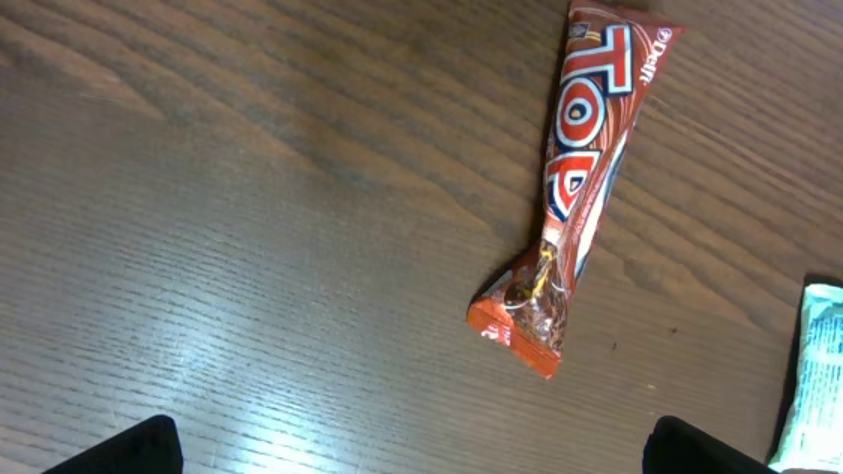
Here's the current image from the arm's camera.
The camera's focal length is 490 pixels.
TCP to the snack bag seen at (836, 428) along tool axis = 6 inches
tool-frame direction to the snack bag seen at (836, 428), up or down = down
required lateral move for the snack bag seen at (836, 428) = right
